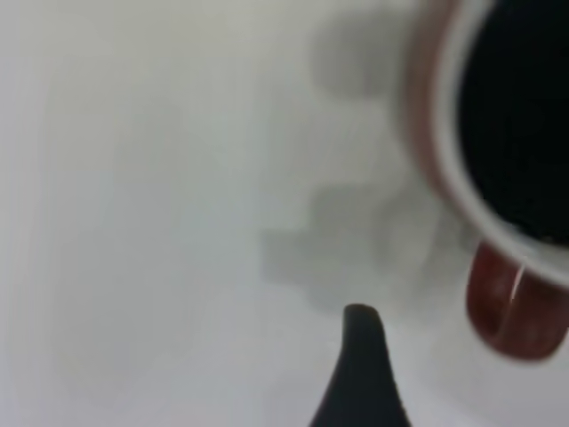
Prompt: Estimate the depth separation of the spot at pixel (477,235) relative to the spot at pixel (516,328).
Response: roughly 1.5 inches

Prompt: Can you tell how far the spot at pixel (71,261) is from the camera?
Response: roughly 10.8 inches

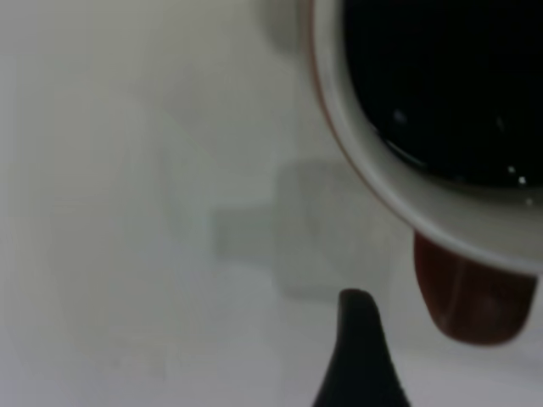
Prompt: Estimate the depth separation of the spot at pixel (141,259) relative to the spot at pixel (182,84).
Response: roughly 1.4 inches

Prompt: Can you tell how far the spot at pixel (413,266) is from the camera?
Response: roughly 8.2 inches

